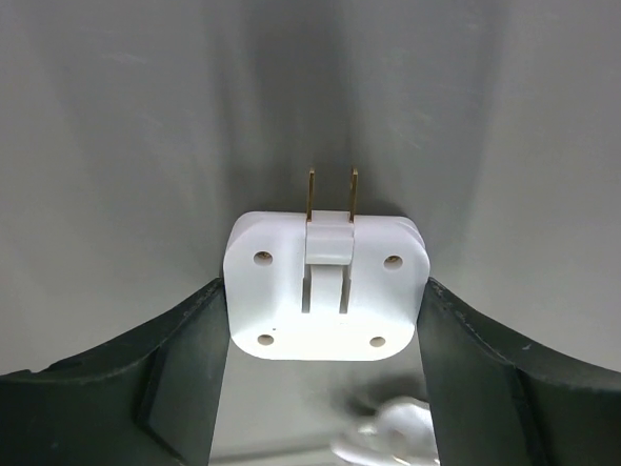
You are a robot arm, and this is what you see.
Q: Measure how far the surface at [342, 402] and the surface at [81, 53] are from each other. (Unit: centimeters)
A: 17.5 cm
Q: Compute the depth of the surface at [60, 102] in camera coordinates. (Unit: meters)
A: 0.113 m
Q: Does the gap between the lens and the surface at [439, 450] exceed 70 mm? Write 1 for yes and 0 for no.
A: 1
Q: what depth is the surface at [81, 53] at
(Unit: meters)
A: 0.106 m
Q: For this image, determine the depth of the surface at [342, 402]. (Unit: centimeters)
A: 19.8 cm
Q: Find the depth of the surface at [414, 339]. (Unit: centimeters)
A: 17.5 cm
